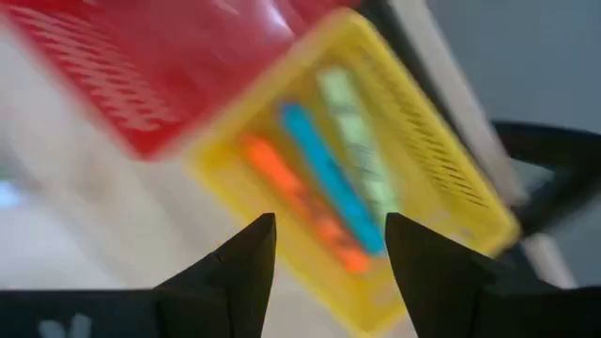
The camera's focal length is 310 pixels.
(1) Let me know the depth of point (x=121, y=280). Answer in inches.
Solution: 9.2 in.
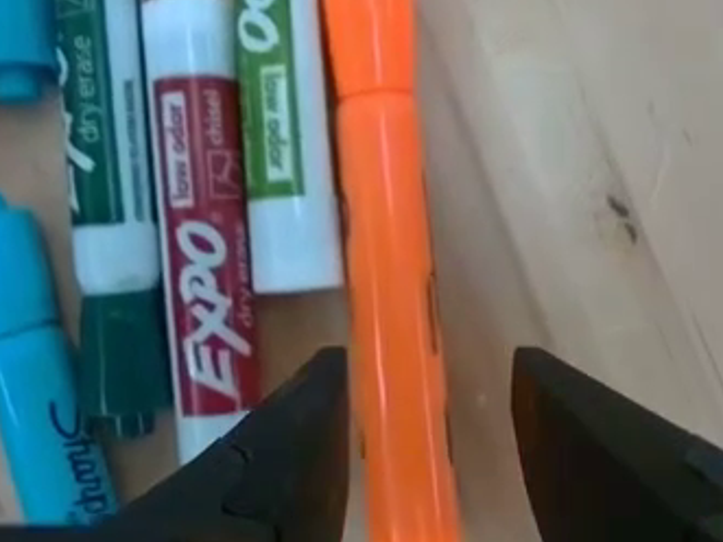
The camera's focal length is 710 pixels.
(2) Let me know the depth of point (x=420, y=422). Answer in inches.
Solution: 5.2 in.
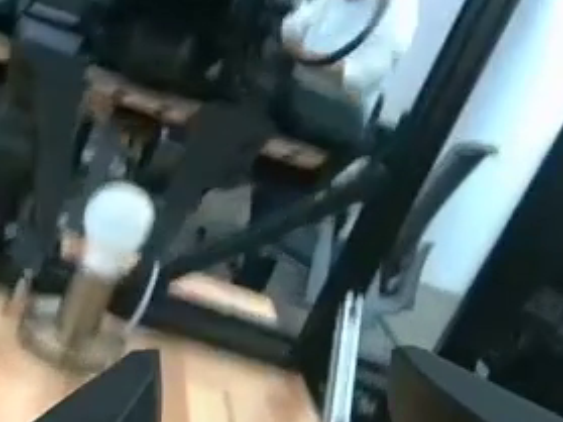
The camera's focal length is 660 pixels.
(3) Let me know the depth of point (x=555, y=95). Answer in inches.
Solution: 132.4 in.
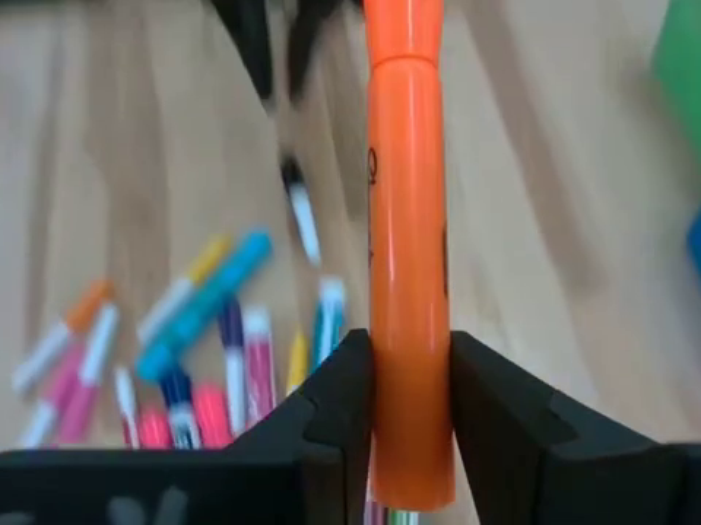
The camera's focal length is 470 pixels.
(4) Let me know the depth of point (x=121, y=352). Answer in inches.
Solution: 12.5 in.
